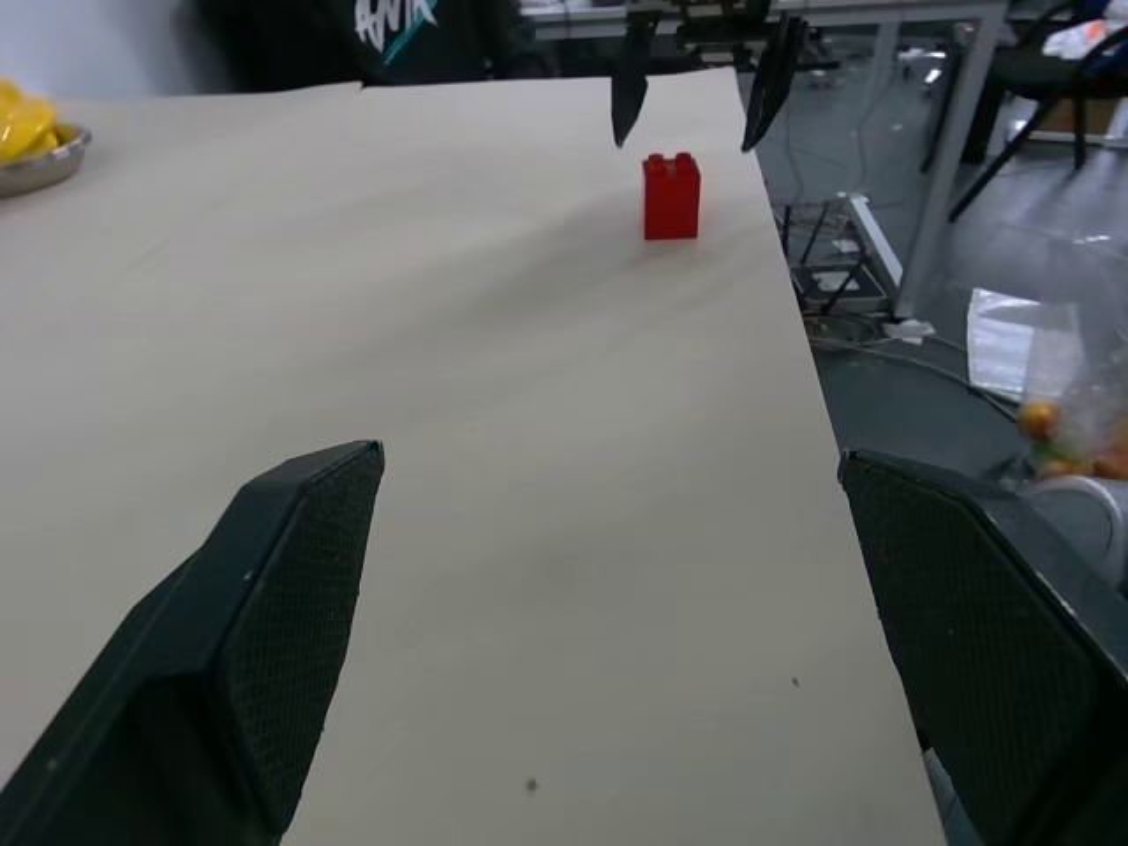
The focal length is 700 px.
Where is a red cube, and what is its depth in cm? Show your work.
Position in the image: (672, 180)
Opposite edges: (672, 159), (672, 238)
Apparent size = 238 - 159 = 79 px
Actual size: about 4.2 cm
Distance = focal length * actual size / apparent size = 700 * 4.2 / 79 = 37.2 cm
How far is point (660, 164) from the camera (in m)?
0.373
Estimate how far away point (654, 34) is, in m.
0.340
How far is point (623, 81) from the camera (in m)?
0.360
